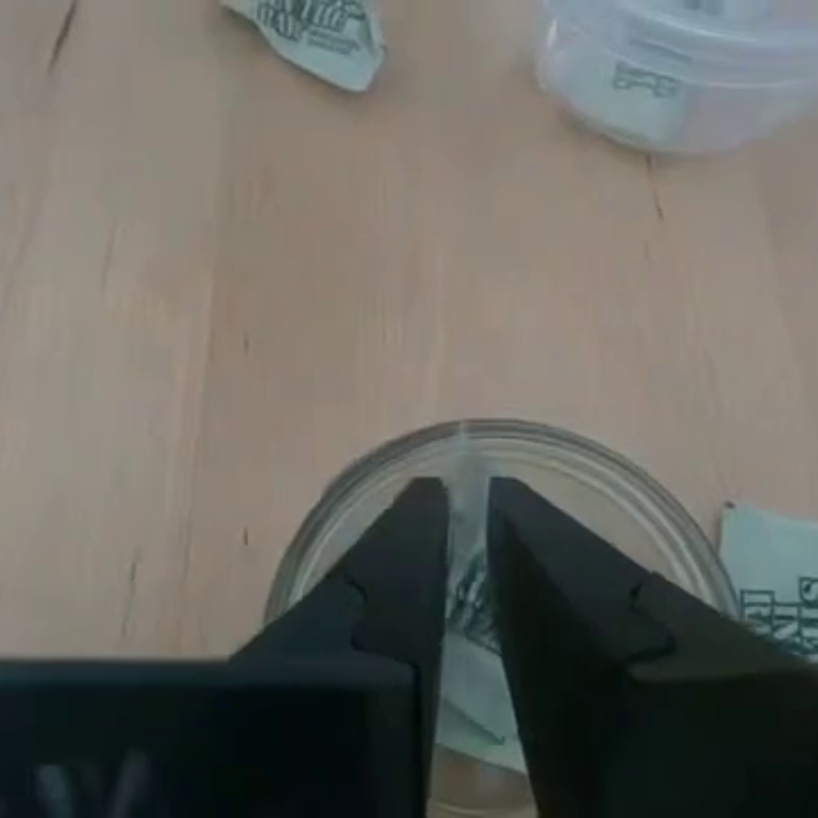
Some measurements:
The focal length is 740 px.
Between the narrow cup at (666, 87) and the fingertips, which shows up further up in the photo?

the narrow cup at (666, 87)

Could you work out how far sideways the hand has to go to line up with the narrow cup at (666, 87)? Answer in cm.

right by 5.1

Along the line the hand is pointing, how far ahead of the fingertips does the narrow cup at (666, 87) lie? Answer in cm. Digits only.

8.5

